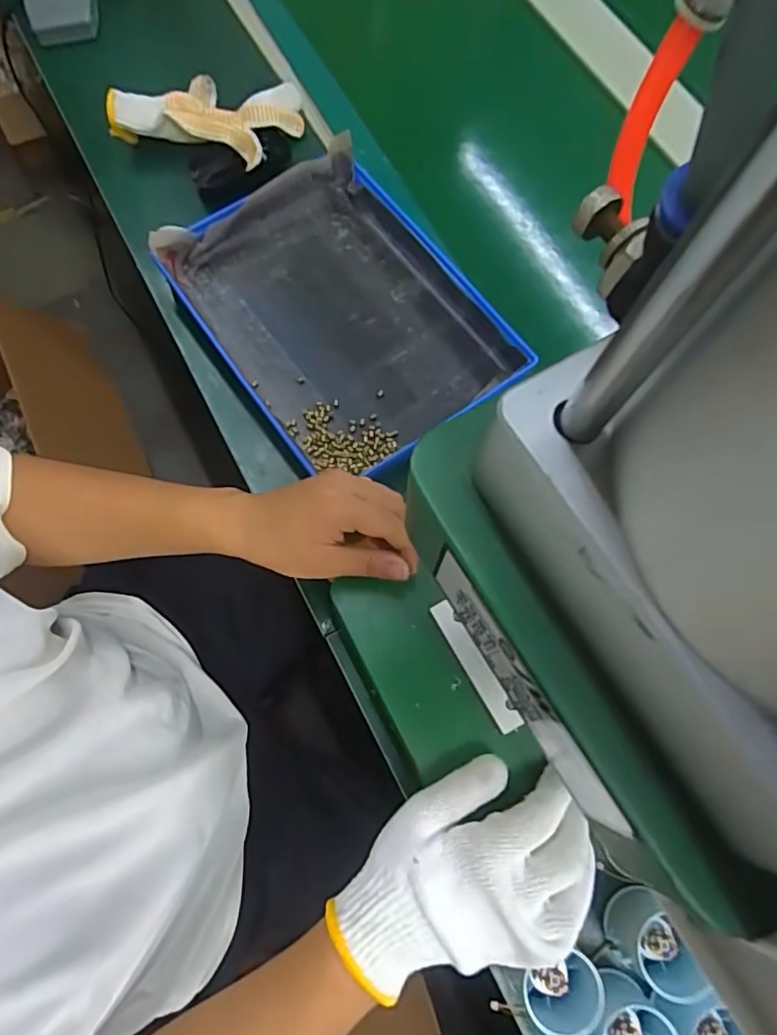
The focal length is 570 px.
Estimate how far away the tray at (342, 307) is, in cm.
55.3
